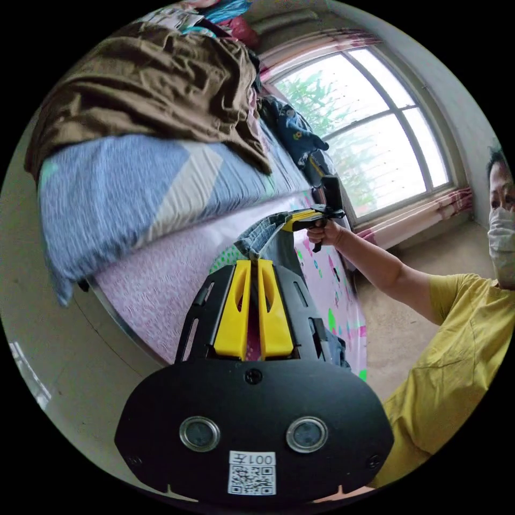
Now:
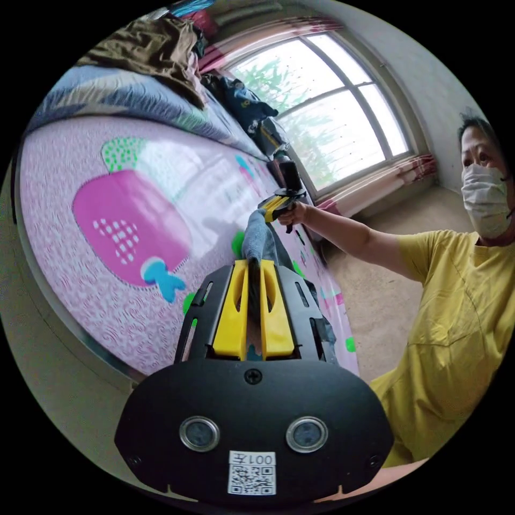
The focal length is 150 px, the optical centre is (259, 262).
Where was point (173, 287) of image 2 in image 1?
hidden
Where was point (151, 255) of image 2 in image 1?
hidden
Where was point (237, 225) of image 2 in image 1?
hidden
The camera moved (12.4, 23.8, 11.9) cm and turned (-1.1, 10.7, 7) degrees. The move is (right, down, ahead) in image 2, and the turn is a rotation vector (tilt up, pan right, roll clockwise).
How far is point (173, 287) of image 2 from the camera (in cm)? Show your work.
In image 1: hidden, so can't triangulate
Depth ≈ 17.6 cm
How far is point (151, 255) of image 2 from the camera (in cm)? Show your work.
In image 1: hidden, so can't triangulate
Depth ≈ 16.4 cm
